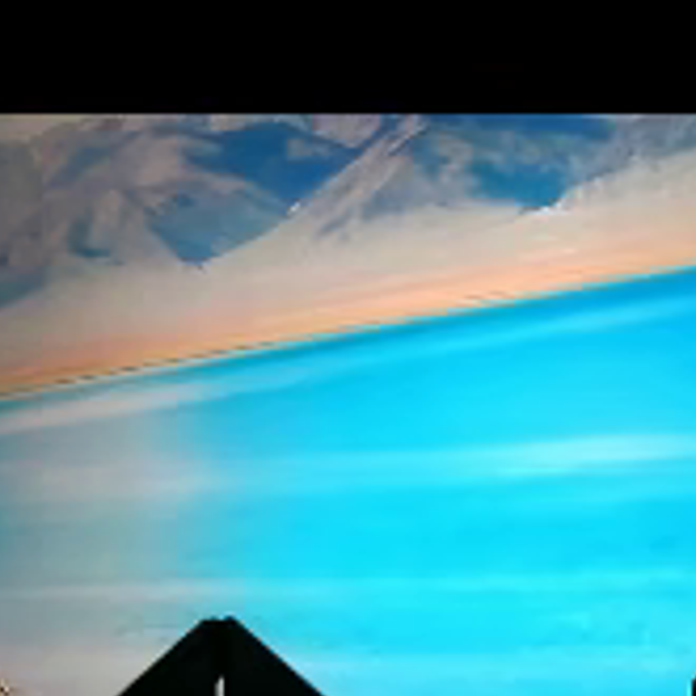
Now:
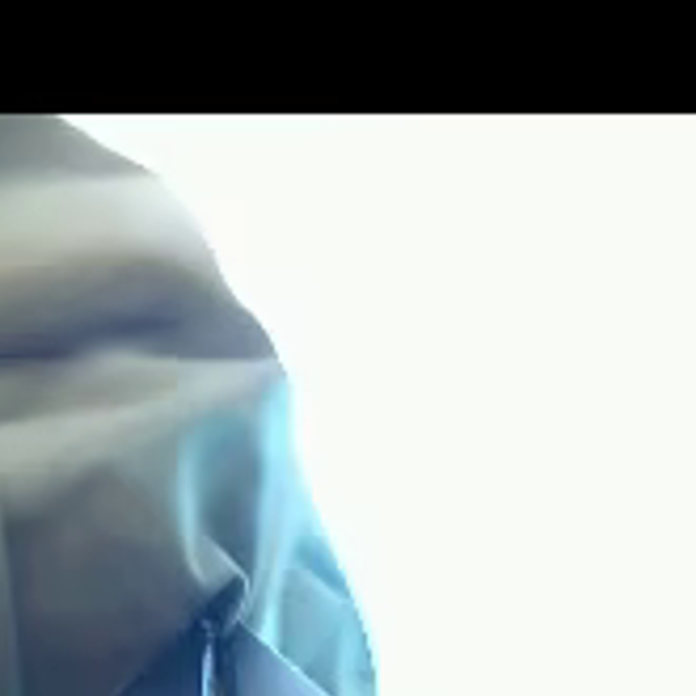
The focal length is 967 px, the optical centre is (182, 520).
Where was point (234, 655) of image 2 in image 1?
on the gripper
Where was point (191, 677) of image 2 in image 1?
on the gripper
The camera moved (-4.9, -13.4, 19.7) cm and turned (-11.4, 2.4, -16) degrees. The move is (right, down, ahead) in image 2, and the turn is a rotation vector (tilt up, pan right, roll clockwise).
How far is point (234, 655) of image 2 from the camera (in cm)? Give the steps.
In image 1: it moves with the camera, so can't triangulate
Depth ≈ 14.8 cm
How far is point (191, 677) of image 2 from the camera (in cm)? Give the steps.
In image 1: it moves with the camera, so can't triangulate
Depth ≈ 14.0 cm
